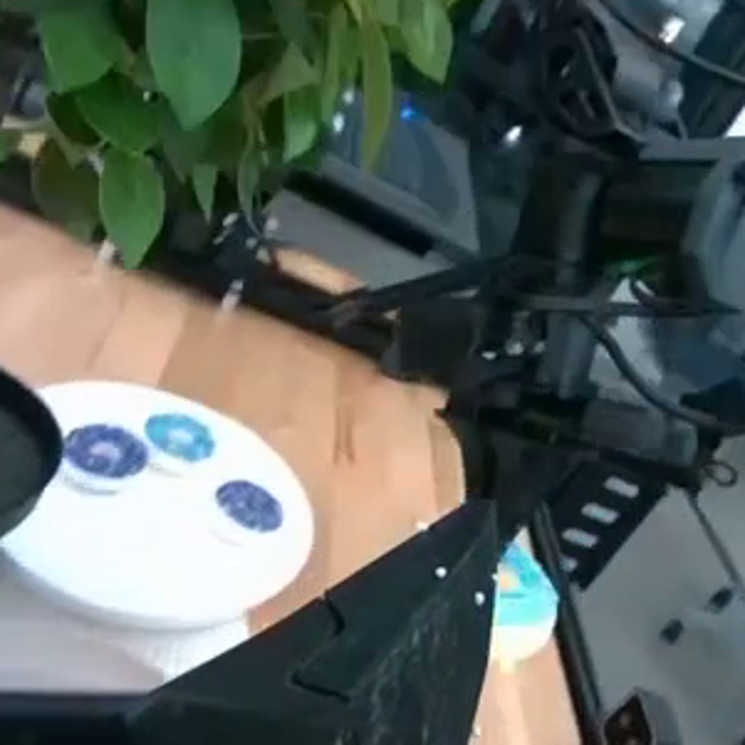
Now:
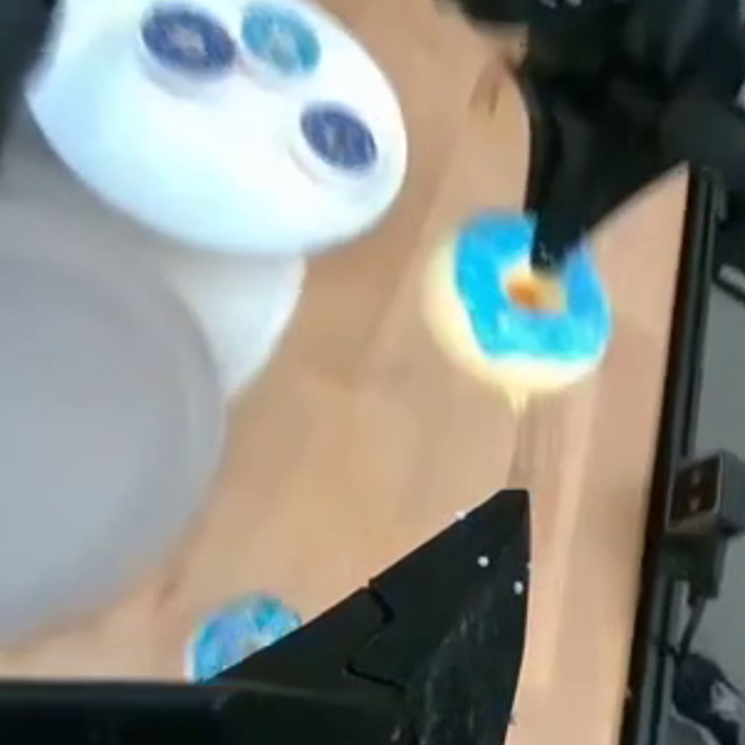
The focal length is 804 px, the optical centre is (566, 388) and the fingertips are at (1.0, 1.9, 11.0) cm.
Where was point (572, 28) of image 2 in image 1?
[497, 377]
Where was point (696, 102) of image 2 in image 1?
[601, 407]
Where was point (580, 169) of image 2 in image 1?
[515, 467]
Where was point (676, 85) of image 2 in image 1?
[580, 410]
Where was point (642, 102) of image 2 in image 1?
[550, 419]
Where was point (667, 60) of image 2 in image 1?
[561, 390]
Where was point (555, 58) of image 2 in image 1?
[482, 401]
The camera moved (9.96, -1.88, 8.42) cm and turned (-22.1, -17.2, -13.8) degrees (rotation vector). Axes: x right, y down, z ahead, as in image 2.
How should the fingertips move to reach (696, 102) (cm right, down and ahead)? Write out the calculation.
Match in image 1: (601, 407)
Lens distortion: small
Corrected for the turn = (601, 407) rotated by (22.1, 17.2, 13.8) degrees = (901, 117)
Parallax in x = 901 - 696 = 205 px
Pixels from centre = 901 - 566 = 335 px
Depth = (focal length * move right - pixels from centre * move ahead) / parallax = (804 * 9.96 - 335 * 8.42) / 205 = (8007.84 - 2820.7) / 205 = 5187.14 / 205 = 25.3 cm
Right of the camera = (x - centre x) * depth / focal length = (696 - 566) * 25.3 / 804 = 4.1 cm
Down from the camera = (y - centre y) * depth / focal length = (102 - 388) * 25.3 / 804 = -9.0 cm
From the fingertips = (right, down, depth) - fingertips = (4.1, -9.0, 25.3) - (1.0, 1.9, 11.0) = (3.1, -10.9, 14.3) cm
Between the fingers? no
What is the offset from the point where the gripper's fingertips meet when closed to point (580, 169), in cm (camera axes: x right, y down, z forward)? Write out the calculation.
Match in image 1: (515, 467)
Lens distortion: small
Corrected for the turn = (515, 467) rotated by (22.1, 17.2, 13.8) degrees = (785, 164)
Parallax in x = 785 - 580 = 205 px
Pixels from centre = 785 - 566 = 219 px
Depth = (focal length * move right - pixels from centre * move ahead) / parallax = (804 * 9.96 - 219 * 8.42) / 205 = (8007.84 - 1843.98) / 205 = 6163.86 / 205 = 30.1 cm
Right of the camera = (x - centre x) * depth / focal length = (580 - 566) * 30.1 / 804 = 0.5 cm
Down from the camera = (y - centre y) * depth / focal length = (169 - 388) * 30.1 / 804 = -8.2 cm
From the fingertips = (right, down, depth) - fingertips = (0.5, -8.2, 30.1) - (1.0, 1.9, 11.0) = (-0.5, -10.1, 19.1) cm
Between the fingers? no
